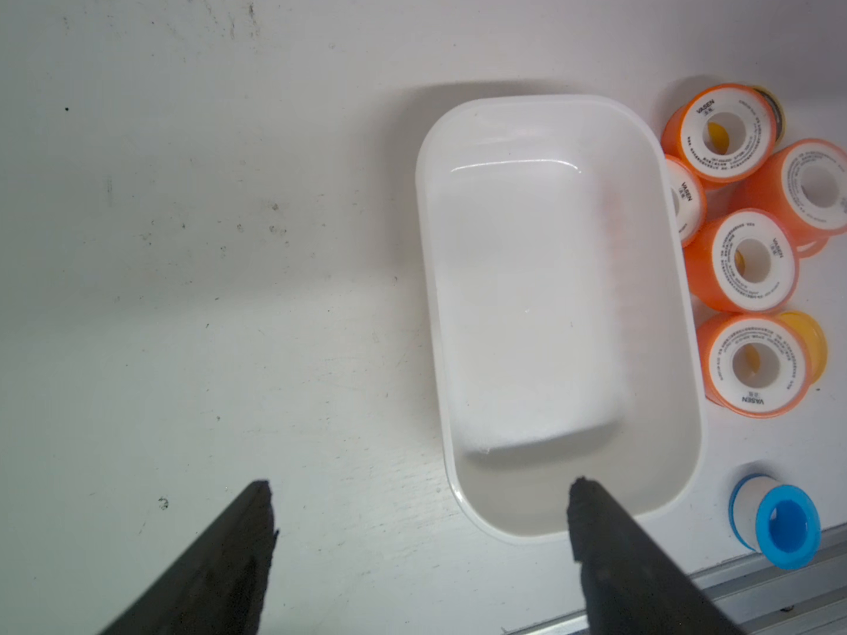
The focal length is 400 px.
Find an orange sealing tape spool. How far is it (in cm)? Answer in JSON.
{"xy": [741, 261], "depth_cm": 30.4}
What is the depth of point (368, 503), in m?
0.27
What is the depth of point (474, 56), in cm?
31.4
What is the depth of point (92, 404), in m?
0.25
